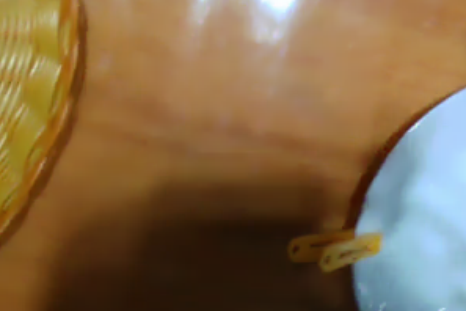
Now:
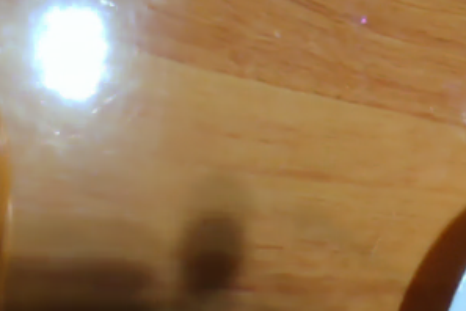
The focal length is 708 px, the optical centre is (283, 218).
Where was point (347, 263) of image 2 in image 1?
[326, 126]
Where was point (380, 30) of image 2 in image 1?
out of view
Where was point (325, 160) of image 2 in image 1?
[317, 46]
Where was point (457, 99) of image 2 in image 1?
[436, 10]
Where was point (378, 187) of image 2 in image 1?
[359, 72]
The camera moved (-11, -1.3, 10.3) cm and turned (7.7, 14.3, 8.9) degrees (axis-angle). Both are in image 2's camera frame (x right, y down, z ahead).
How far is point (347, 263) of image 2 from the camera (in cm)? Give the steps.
Same point in image 1: (326, 126)
Lens distortion: small
Corrected for the turn = (326, 126) rotated by (-7.7, -14.3, -8.9) degrees = (141, 229)
Shift in x = 141 - 347 = -206 px
Pixels from centre = 141 - 283 = -142 px
Depth = (focal length * move right - pixels from centre * move ahead) / shift = (708 * (-11) - (-142) * 10.3) / (-206) = (-7788 - (-1462.6)) / (-206) = -6325.4 / (-206) = 30.7 cm
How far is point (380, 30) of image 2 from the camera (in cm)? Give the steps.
Same point in image 1: out of view, so can't triangulate
Depth ≈ 30.3 cm
